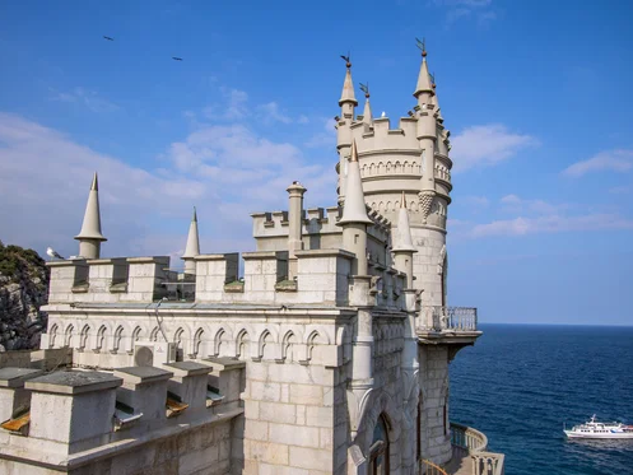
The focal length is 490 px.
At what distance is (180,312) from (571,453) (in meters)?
44.8

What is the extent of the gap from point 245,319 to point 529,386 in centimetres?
8212

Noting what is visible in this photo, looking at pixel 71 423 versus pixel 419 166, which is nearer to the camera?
pixel 71 423

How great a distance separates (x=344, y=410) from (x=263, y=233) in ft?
25.0

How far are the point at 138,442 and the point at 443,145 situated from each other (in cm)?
1920

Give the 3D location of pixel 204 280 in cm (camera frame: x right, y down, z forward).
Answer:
(-227, 88, 1000)

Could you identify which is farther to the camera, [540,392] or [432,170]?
[540,392]

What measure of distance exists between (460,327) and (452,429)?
667cm

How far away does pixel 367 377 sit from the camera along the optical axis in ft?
30.7

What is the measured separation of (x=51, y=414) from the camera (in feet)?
19.1

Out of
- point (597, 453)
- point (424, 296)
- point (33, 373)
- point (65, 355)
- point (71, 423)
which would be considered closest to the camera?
point (71, 423)

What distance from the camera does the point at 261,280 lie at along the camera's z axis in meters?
9.43

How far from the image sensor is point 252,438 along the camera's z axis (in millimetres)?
9114

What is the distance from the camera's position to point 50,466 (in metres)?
5.73

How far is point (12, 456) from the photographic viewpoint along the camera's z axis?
607 centimetres

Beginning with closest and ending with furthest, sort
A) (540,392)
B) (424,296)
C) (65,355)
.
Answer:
(65,355), (424,296), (540,392)

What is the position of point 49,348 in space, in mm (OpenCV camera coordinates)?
(-6420, 2660, 11769)

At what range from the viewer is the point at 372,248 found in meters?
15.2

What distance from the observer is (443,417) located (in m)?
20.6

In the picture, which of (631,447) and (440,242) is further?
(631,447)

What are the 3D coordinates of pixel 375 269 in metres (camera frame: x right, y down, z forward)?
(1.30, 0.71, 10.98)

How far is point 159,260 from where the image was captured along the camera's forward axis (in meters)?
10.7

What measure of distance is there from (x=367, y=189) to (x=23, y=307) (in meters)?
34.1
